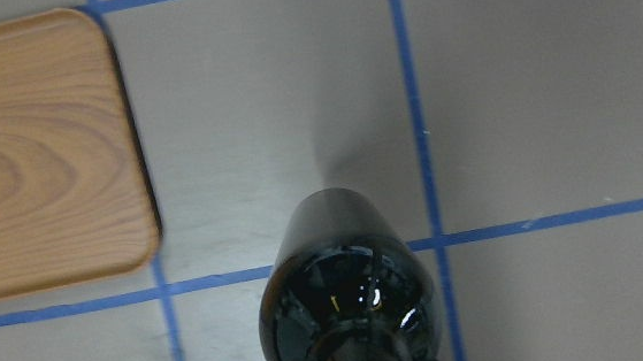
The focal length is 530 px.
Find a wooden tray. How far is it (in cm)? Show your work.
Location: (53, 208)
Edges: (3, 23), (59, 285)
Apparent span = √((59 - 3)² + (285 - 23)²) = 268 px
True span ≈ 22.3 cm
Depth = focal length · true span / apparent span = 530 · 22.3 / 268 = 44.1 cm
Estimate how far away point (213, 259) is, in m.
0.46
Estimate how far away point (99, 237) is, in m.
0.45
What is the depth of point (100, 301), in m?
0.46
